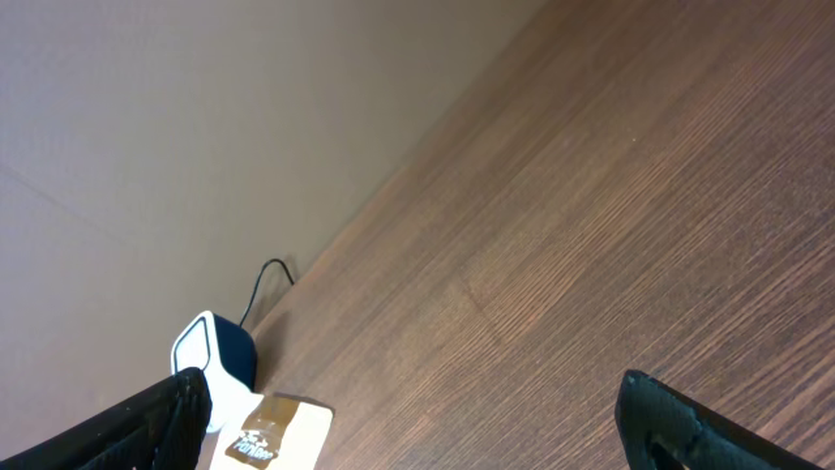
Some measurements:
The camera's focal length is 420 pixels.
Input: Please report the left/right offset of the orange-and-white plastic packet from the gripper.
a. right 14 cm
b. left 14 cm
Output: b
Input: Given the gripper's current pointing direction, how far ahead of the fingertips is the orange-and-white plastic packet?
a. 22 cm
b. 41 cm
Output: a
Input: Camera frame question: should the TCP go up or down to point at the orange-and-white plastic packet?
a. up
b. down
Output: b
